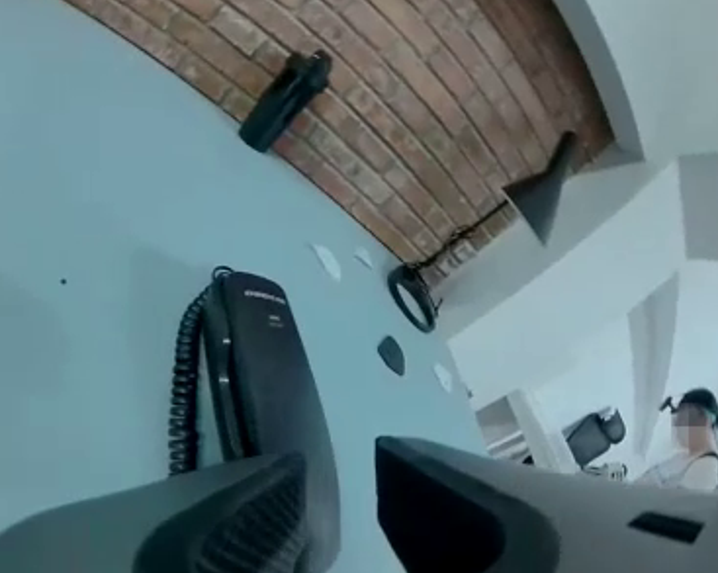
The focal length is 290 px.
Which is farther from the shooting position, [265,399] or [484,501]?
[265,399]

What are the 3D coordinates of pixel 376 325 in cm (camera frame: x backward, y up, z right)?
(-42.9, -5.7, 2.6)

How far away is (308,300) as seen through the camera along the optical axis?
0.333 meters

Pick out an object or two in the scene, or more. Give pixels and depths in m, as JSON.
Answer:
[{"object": "phone", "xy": [269, 380], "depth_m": 0.147}]

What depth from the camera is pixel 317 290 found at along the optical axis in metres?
0.364

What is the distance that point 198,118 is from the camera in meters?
0.414

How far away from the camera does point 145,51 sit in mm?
418

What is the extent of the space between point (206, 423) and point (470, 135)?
0.722 meters

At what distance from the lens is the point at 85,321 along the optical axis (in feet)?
0.437

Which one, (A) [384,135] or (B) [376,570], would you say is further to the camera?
(A) [384,135]

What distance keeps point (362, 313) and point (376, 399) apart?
5.41 inches

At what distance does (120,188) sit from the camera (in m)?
0.210

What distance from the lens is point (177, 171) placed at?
291 mm

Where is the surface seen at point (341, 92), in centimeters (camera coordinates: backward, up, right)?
(-54.0, 39.4, -3.1)

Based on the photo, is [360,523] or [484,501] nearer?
[484,501]

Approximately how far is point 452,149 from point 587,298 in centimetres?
53.1

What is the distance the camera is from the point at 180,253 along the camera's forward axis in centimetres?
22.8

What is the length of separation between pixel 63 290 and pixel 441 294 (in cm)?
81.8
